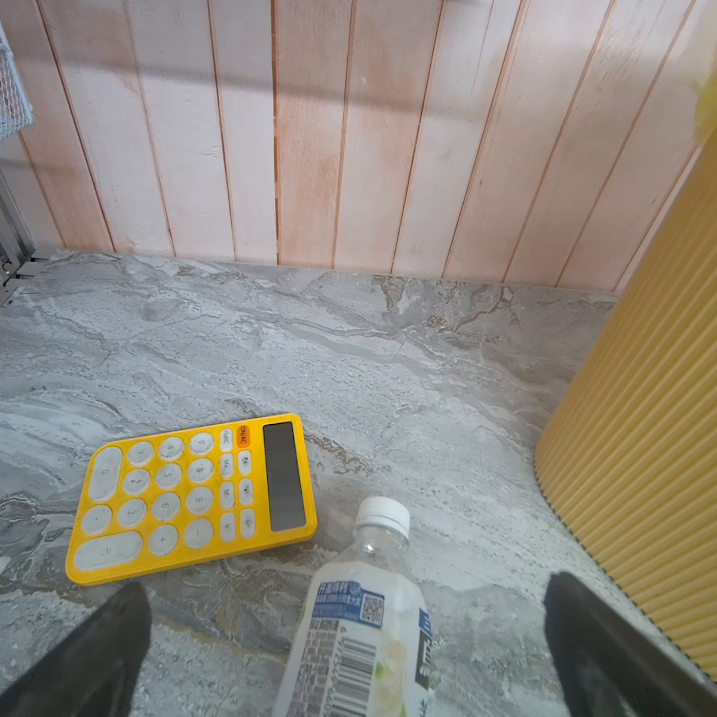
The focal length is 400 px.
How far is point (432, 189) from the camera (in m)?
0.42
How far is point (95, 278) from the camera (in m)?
0.40
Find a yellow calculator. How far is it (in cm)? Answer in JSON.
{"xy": [189, 496], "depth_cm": 24.4}
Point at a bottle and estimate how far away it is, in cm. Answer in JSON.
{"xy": [357, 670], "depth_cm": 15.7}
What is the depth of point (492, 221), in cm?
44.0
